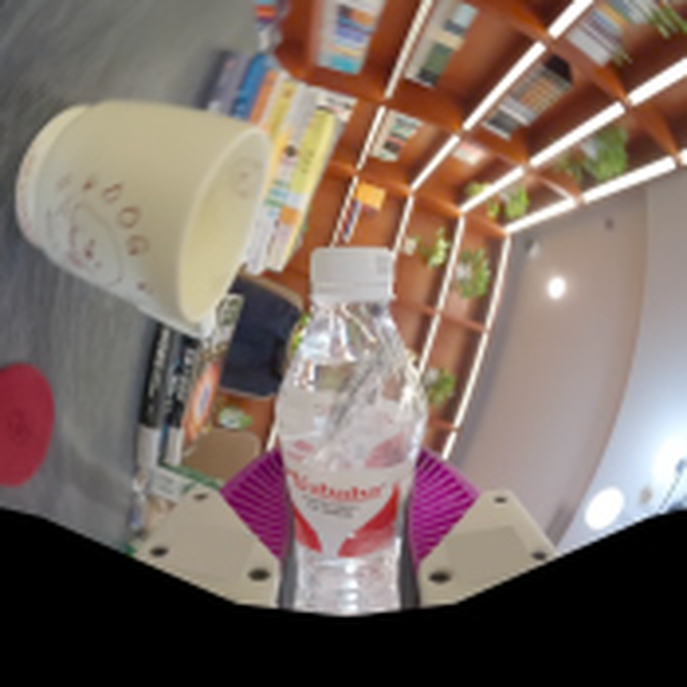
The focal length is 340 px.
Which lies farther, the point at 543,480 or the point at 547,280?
the point at 547,280

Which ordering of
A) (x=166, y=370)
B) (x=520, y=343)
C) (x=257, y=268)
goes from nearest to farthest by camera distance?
(x=166, y=370)
(x=257, y=268)
(x=520, y=343)

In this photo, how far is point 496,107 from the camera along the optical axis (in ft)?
3.73

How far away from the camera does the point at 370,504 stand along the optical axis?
0.345 ft

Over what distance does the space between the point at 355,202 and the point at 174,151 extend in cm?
248.8

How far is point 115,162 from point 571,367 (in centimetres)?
217.8

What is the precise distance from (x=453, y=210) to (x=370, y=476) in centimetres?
259.8

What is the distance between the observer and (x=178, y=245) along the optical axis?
0.09 meters

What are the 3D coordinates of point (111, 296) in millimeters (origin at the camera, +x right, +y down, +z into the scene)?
(-183, -32, 224)

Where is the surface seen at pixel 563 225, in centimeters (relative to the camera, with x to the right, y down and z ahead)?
(157.7, -79.5, 197.5)

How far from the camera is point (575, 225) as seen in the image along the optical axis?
1.86 meters

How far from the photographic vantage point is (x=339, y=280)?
10.4 centimetres

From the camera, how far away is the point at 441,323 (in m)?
2.53

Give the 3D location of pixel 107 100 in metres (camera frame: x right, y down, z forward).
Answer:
(-0.136, -0.132, 0.119)

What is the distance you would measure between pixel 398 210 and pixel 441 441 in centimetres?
184.0

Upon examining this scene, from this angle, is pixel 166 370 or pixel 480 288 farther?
pixel 480 288

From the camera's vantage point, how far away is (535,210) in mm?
2046

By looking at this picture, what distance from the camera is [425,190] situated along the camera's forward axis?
231.6cm

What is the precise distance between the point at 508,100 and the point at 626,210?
103.2 centimetres

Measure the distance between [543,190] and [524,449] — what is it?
177.3 centimetres

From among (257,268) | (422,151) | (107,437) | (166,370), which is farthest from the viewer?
(422,151)

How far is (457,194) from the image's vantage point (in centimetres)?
237.2

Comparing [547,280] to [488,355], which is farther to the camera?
[488,355]
